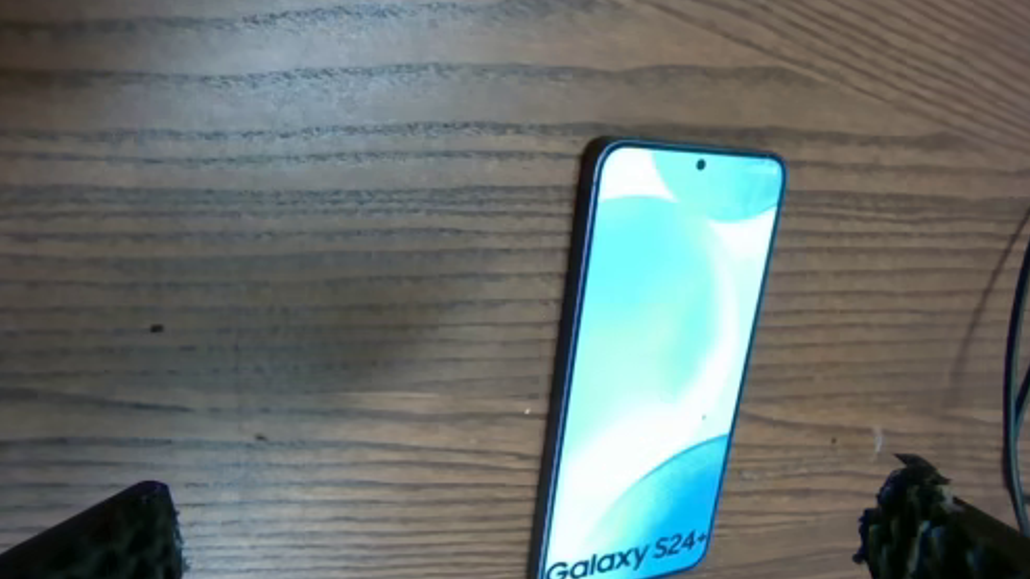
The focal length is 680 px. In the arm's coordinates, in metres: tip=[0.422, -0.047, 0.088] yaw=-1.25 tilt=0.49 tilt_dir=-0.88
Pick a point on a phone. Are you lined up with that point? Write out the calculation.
Phone: pixel (680, 203)
Going straight down, the gripper lands at: (339, 315)
Offset right in the picture ≈ 0.102 m
Offset up in the picture ≈ 0.024 m
Picture right, in the arm's axes = (cos(yaw), sin(yaw)) = (cos(-1.25), sin(-1.25)) = (0.315, -0.949)
Picture up, in the arm's axes = (-sin(yaw), cos(yaw)) = (0.949, 0.315)
Move = offset right × picture right + offset up × picture up = 0.102 × (0.315, -0.949) + 0.024 × (0.949, 0.315) = (0.055, -0.089) m
New position = tip + move = (0.422, -0.047) + (0.055, -0.089) = (0.477, -0.136) m
Length of the move = √(0.055² + (-0.089)²) = 0.105 m
Lined up (within 0.02 m)? 0.105 ≥ 0.02, so no
